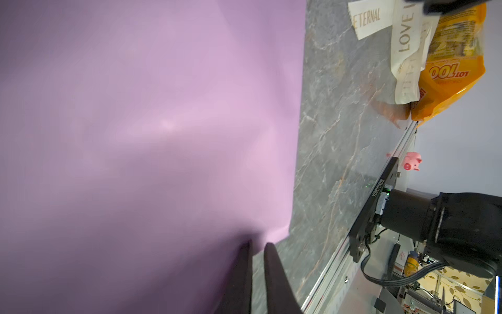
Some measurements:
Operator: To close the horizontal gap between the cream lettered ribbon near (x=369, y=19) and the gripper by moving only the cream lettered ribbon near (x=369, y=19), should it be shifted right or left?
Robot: Left
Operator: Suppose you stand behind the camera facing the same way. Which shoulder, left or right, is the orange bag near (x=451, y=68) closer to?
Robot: Right
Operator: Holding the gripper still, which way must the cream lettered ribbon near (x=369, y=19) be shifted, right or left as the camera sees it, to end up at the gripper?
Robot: Left
